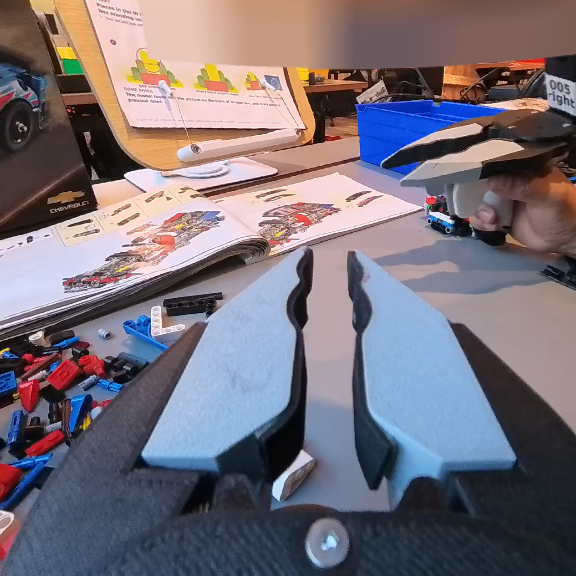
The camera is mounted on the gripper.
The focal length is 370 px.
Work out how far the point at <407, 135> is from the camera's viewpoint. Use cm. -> 60.1 centimeters
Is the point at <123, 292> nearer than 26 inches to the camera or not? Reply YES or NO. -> YES
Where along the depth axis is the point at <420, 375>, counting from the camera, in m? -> 0.077 meters
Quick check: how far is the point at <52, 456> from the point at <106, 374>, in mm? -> 61 millimeters
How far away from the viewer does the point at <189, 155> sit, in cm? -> 49.1 centimeters
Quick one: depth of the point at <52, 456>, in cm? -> 20.4 centimeters
